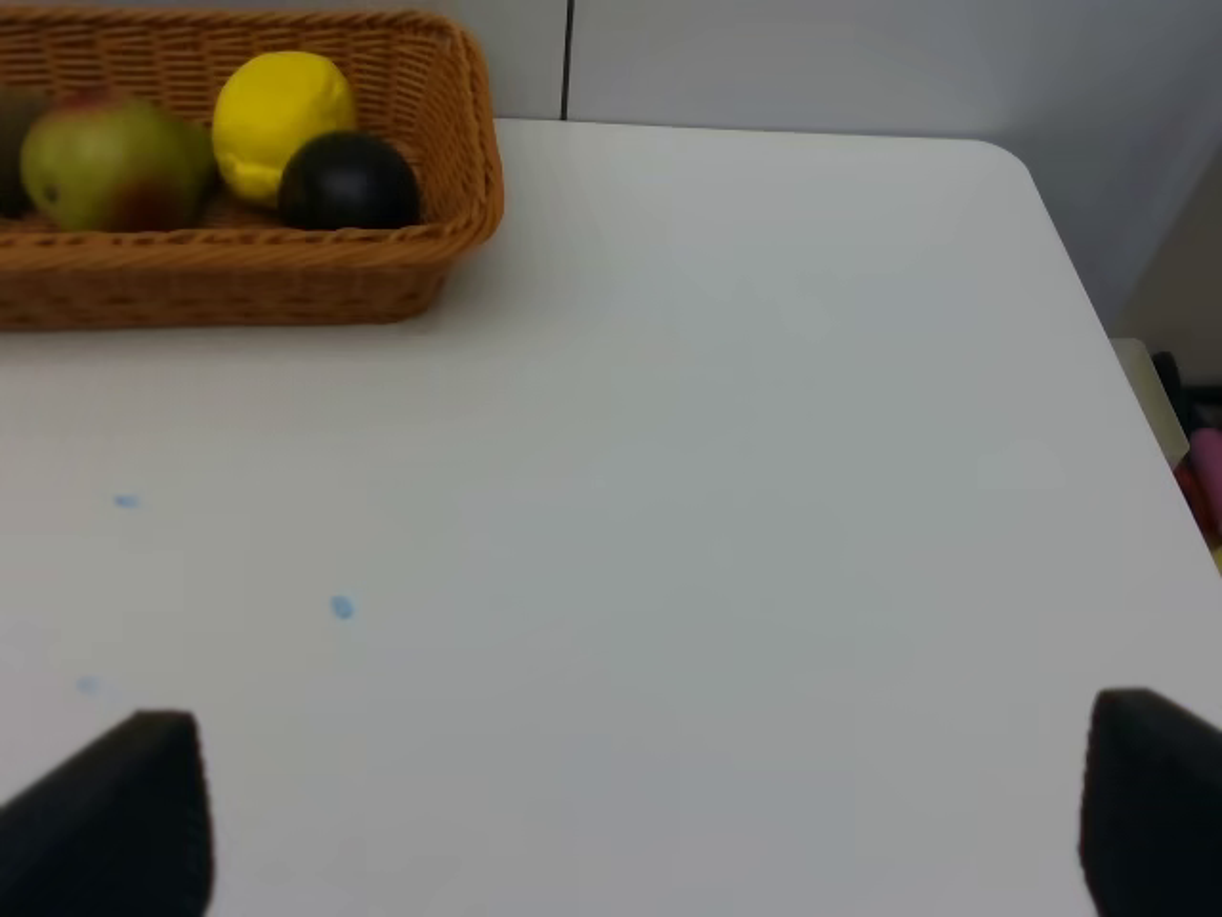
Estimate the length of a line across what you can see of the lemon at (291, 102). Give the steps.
Actual span ≈ 7.4 cm
Opposite edges: (221, 171), (332, 63)
Span in pixels = √((332 − 221)² + (171 − 63)²) = 155 px
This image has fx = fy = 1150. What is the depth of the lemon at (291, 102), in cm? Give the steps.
Distance from the camera = focal length × actual span / span in pixels = 1150 × 7.4 / 155 = 54.9 cm
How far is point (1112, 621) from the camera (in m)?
0.469
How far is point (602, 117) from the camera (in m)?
0.687
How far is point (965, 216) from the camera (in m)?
0.653
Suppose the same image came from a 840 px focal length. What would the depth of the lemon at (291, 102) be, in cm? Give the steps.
Distance from the camera = focal length × actual span / span in pixels = 840 × 7.4 / 155 = 40.1 cm
